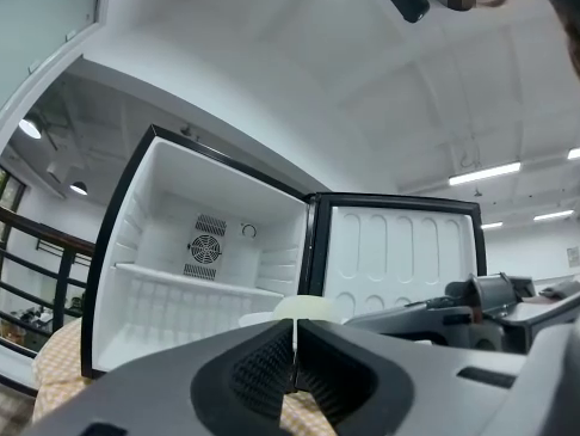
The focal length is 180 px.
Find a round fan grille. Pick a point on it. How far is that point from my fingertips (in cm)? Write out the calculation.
Where the fingertips would meet: pixel (302, 316), depth ~ 11.0 cm
Round fan grille: pixel (205, 247), depth ~ 48.2 cm
Forward = object depth - fingertip depth = 48.2 - 11.0 = 37.2 cm
Right of the fingertips ~ -24.5 cm
Down from the fingertips ~ -1.2 cm
Total distance = sqrt(forward**2 + right**2 + down**2) = sqrt(37.2**2 + (-24.5)**2 + (-1.2)**2) = 44.6 cm
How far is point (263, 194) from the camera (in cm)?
42.2
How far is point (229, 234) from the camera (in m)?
0.534
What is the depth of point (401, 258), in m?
0.345
